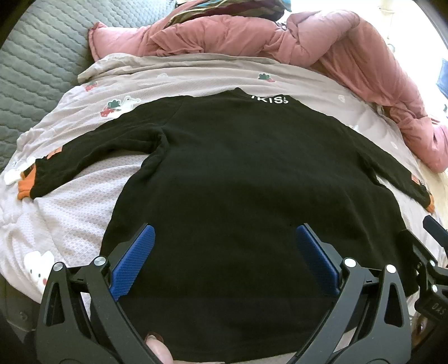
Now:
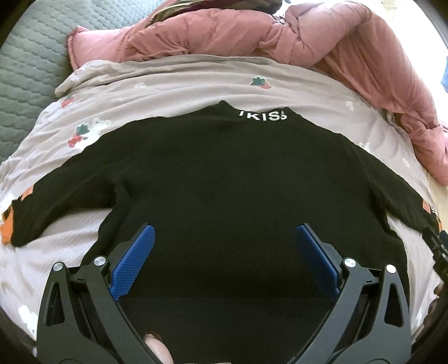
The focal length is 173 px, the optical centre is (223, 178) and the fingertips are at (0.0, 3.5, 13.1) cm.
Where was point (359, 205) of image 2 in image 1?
[350, 164]
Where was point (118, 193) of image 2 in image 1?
[161, 138]
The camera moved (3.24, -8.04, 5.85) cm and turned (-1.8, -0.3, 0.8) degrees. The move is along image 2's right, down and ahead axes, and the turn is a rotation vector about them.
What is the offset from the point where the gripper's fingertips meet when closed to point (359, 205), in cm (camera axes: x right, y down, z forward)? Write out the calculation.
Same point in image 1: (350, 164)
Lens distortion: too large to triangulate
Depth by eye ~ 19.6 cm
Right of the camera ~ 20.3 cm
Down from the camera ~ 4.0 cm
Offset = (right, down, depth) - fingertips = (20.3, 4.0, 19.6) - (0.0, 3.5, 13.1) = (20.3, 0.5, 6.5) cm
Would the fingertips close on that exact spot? no
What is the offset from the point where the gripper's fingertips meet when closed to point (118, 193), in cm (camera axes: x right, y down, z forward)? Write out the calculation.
Same point in image 1: (161, 138)
Lens distortion: too large to triangulate
Depth by eye ~ 17.2 cm
Right of the camera ~ -12.0 cm
Down from the camera ~ 1.6 cm
Offset = (right, down, depth) - fingertips = (-12.0, 1.6, 17.2) - (0.0, 3.5, 13.1) = (-12.0, -1.9, 4.1) cm
Would the fingertips close on that exact spot? no
